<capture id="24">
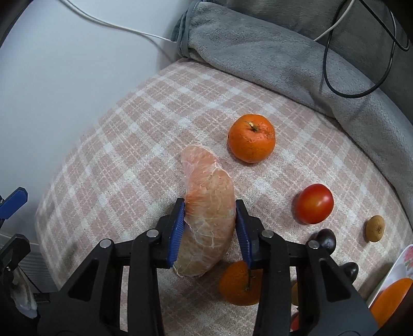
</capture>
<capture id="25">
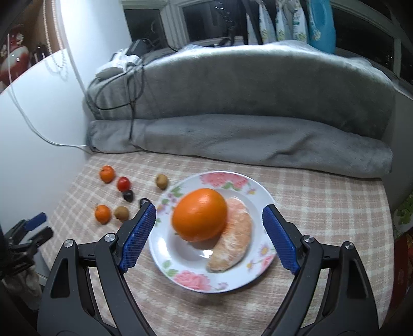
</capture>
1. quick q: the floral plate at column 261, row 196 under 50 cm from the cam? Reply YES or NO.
YES
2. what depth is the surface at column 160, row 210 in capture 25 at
Looks like 22.5 cm.
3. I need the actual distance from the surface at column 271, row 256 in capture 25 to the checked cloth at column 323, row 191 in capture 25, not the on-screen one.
roughly 15.6 cm
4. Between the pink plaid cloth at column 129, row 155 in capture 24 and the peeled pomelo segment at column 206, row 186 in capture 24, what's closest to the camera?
The peeled pomelo segment is nearer the lens.
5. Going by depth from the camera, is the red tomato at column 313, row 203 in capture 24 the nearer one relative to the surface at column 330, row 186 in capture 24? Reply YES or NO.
YES
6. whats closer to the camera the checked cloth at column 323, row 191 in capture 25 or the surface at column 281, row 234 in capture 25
The surface at column 281, row 234 in capture 25, I think.
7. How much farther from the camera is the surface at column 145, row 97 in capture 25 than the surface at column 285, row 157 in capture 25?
My estimate is 7.2 cm.
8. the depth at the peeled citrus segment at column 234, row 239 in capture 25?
Roughly 17.4 cm.
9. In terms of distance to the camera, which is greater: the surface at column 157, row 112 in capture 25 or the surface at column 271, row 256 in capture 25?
The surface at column 157, row 112 in capture 25 is deeper.
